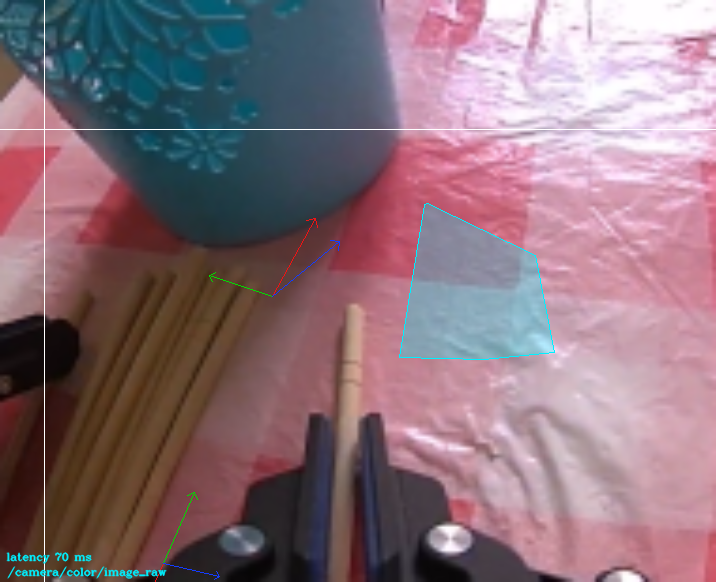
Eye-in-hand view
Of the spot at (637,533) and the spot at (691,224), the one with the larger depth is the spot at (691,224).
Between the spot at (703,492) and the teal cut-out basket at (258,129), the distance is 14 centimeters.
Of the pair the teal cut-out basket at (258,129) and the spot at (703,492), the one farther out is the teal cut-out basket at (258,129).
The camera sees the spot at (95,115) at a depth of 13 centimeters.
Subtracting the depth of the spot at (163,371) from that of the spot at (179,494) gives -2 centimeters.
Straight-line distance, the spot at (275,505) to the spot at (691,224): 13 centimeters.
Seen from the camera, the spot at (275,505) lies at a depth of 9 centimeters.
